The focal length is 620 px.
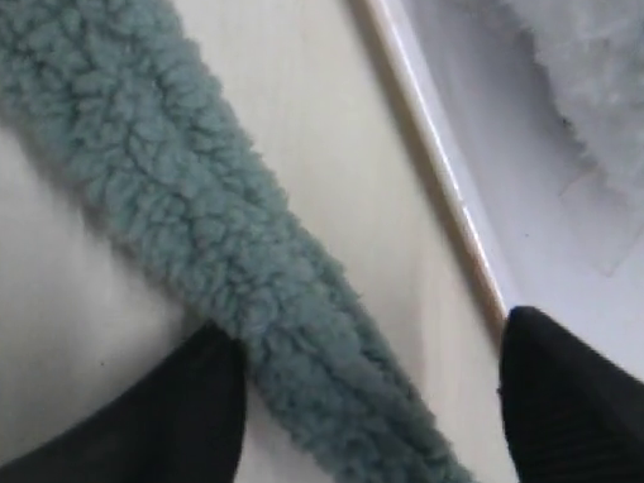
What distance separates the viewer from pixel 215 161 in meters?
0.115

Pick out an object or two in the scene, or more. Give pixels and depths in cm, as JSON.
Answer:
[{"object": "scarf", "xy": [184, 176], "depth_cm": 11.2}]

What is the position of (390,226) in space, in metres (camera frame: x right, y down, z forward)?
(0.016, -0.003, 0.145)

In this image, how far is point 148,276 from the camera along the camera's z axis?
12.0cm

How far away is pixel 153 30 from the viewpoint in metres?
0.111

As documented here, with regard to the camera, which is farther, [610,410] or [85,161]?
[85,161]

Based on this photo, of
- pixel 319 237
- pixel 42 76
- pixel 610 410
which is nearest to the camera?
pixel 610 410

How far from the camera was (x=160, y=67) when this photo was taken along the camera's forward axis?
11.1 centimetres

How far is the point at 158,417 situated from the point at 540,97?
130 millimetres

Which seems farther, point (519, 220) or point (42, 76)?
point (519, 220)

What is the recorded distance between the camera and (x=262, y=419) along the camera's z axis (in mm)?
131

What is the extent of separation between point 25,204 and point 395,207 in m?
0.076

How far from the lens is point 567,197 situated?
0.169 meters

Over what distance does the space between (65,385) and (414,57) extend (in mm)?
100

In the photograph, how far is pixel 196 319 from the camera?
12.4cm

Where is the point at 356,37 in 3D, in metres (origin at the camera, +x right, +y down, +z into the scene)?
(0.008, -0.046, 0.139)

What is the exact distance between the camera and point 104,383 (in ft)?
0.384

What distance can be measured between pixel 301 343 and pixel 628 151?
0.254 feet
